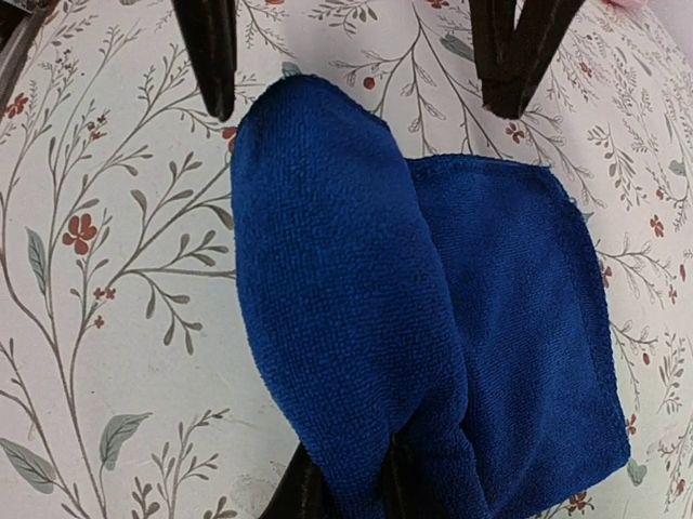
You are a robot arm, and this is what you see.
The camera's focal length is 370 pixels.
Which has the lower depth value, the spot at pixel x=125, y=243 or the spot at pixel x=423, y=177?
(a) the spot at pixel x=125, y=243
(b) the spot at pixel x=423, y=177
a
Camera distance of the spot at pixel x=648, y=380?
(a) 14.9 centimeters
(b) 31.9 centimeters
a
Measure how far the spot at pixel x=500, y=76 and the spot at pixel x=125, y=243 are from each other.
(a) 23.6 centimeters
(b) 13.5 centimeters
b
Which one's nearer, the spot at pixel x=500, y=76 or the spot at pixel x=662, y=264?
(a) the spot at pixel x=500, y=76
(b) the spot at pixel x=662, y=264
a
I'd like the distance from the camera to the spot at pixel x=569, y=455.
(a) 24.1 centimeters
(b) 12.1 centimeters
b
How far away from the viewer does the spot at pixel x=354, y=157 sit?
(a) 1.0 centimeters
(b) 4.4 centimeters
(c) 2.1 centimeters
(d) 9.3 centimeters
d
How far is the spot at pixel x=423, y=177 away from the spot at pixel x=662, y=264?
(a) 17.5 centimeters
(b) 28.7 centimeters
(c) 10.7 centimeters
(d) 6.5 centimeters
a
